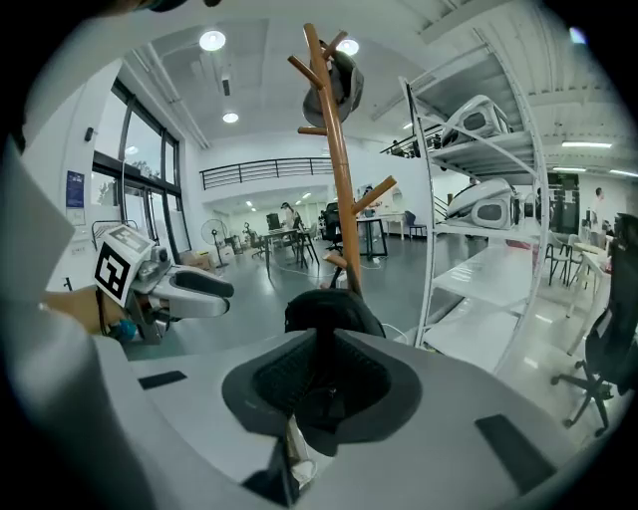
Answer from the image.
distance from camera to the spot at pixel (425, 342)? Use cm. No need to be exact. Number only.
97
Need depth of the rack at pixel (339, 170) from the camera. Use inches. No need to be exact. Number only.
11
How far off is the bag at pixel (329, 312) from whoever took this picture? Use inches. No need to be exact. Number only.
12
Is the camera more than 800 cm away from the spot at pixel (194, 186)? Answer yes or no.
No
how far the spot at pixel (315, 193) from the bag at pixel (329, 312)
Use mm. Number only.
6285
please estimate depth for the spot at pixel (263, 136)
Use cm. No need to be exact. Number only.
486
